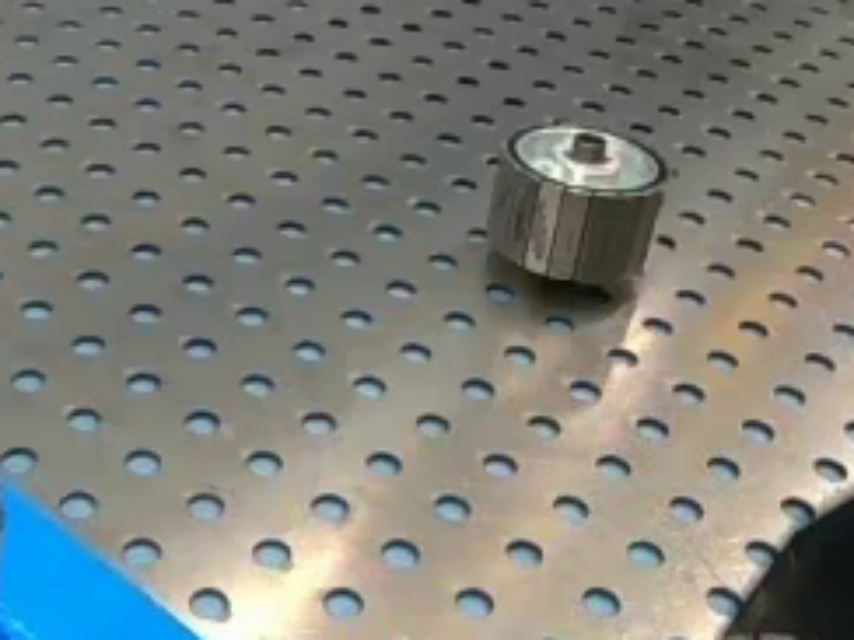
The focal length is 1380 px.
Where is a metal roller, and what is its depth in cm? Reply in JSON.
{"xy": [579, 187], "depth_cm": 29.5}
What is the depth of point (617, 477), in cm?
26.7
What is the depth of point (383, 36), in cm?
40.6
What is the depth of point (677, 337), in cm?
30.4
